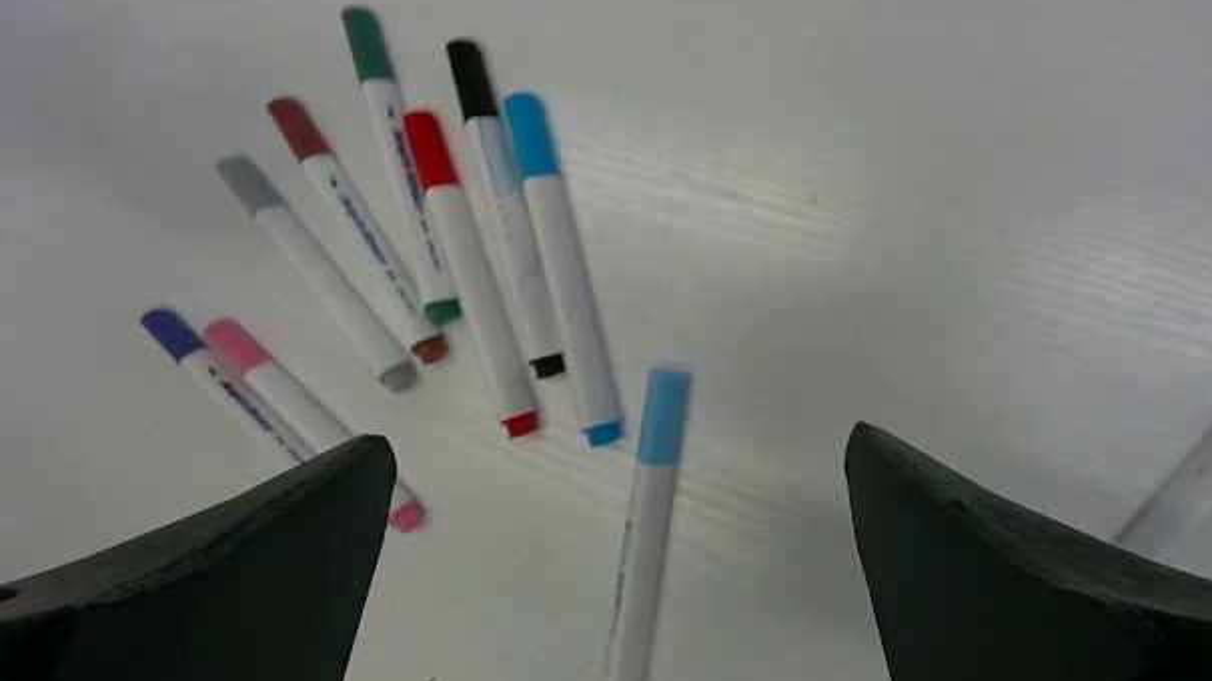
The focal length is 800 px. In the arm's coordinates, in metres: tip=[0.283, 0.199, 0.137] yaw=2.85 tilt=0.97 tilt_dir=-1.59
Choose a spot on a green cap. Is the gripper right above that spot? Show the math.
Green cap: at (363, 29)
Going straight down, the gripper lands at: (757, 420)
Error right in the image ≈ -0.140 m
Error up in the image ≈ 0.143 m
Image right, in the arm's axes = (cos(yaw), sin(yaw)) = (cos(2.85), sin(2.85)) = (-0.958, 0.287)
Image up, in the arm's axes = (-sin(yaw), cos(yaw)) = (-0.287, -0.958)
Move = error right * image right + error up * image up = -0.140 * (-0.958, 0.287) + 0.143 * (-0.287, -0.958) = (0.093, -0.177) m
Goal = tip + move = (0.283, 0.199) + (0.093, -0.177) = (0.376, 0.022) m
Length of the move = sqrt(0.093^2 + (-0.177)^2) = 0.200 m
Lined up (within 0.02 m)? 0.200 >= 0.02, so no
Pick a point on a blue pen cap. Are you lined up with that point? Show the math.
Blue pen cap: at (527, 115)
Going straight down, the gripper lands at: (757, 420)
Error right in the image ≈ -0.073 m
Error up in the image ≈ 0.102 m
Image right, in the arm's axes = (cos(yaw), sin(yaw)) = (cos(2.85), sin(2.85)) = (-0.958, 0.287)
Image up, in the arm's axes = (-sin(yaw), cos(yaw)) = (-0.287, -0.958)
Move = error right * image right + error up * image up = -0.073 * (-0.958, 0.287) + 0.102 * (-0.287, -0.958) = (0.041, -0.119) m
Goal = tip + move = (0.283, 0.199) + (0.041, -0.119) = (0.324, 0.080) m
Length of the move = sqrt(0.041^2 + (-0.119)^2) = 0.126 m
Lined up (within 0.02 m)? 0.126 >= 0.02, so no
